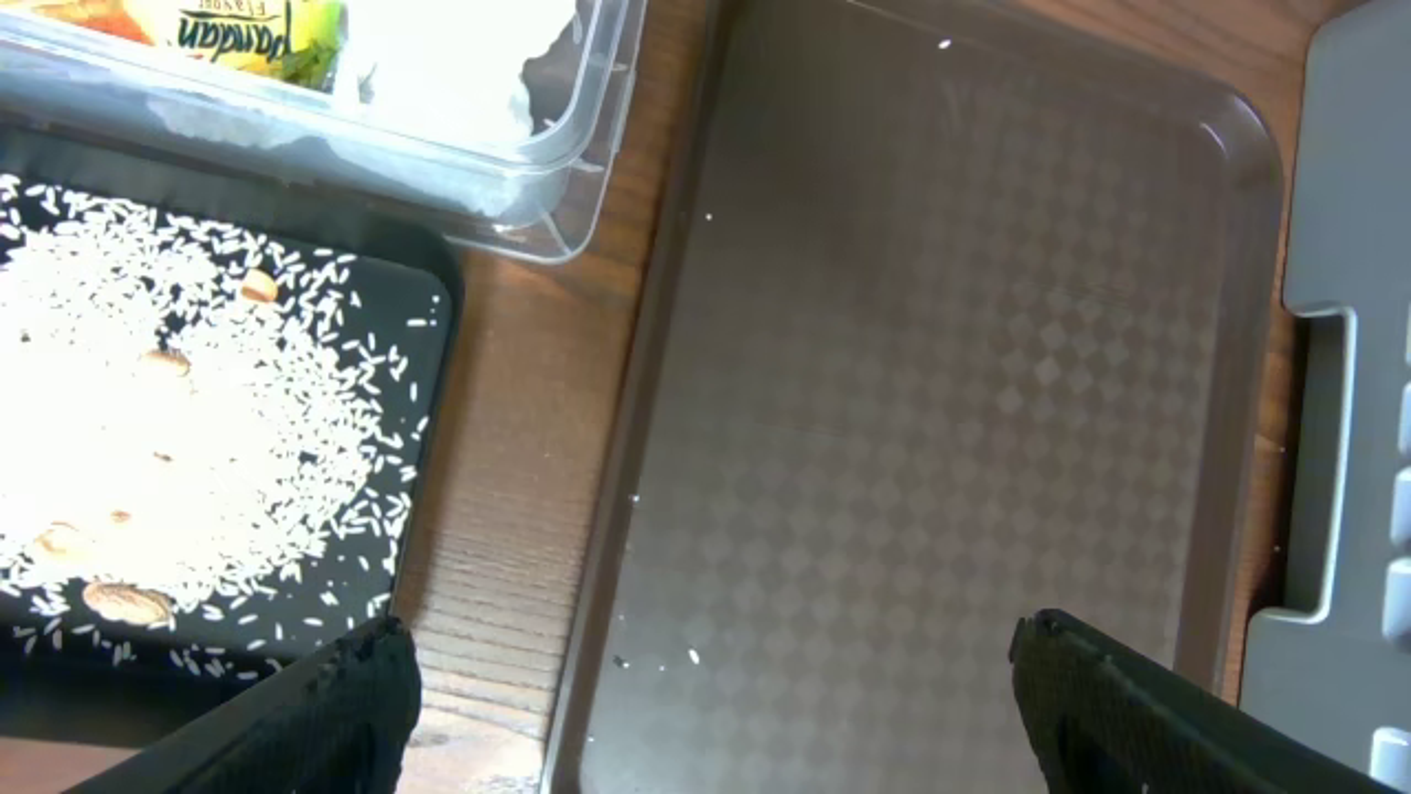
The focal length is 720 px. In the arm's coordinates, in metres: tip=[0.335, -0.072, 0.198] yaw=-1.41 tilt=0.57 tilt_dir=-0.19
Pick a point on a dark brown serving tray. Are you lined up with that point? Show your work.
Dark brown serving tray: pixel (933, 442)
Going straight down, the gripper lands at: (598, 517)
Error right in the image ≈ 0.149 m
Error up in the image ≈ 0.034 m
Image right, in the arm's axes = (cos(yaw), sin(yaw)) = (cos(-1.41), sin(-1.41)) = (0.160, -0.987)
Image up, in the arm's axes = (-sin(yaw), cos(yaw)) = (0.987, 0.160)
Move = error right · image right + error up · image up = 0.149 · (0.160, -0.987) + 0.034 · (0.987, 0.160) = (0.057, -0.142) m
New position = tip + move = (0.335, -0.072) + (0.057, -0.142) = (0.392, -0.214) m
Length of the move = √(0.057² + (-0.142)²) = 0.153 m
Lined up (within 0.02 m)? 0.153 ≥ 0.02, so no
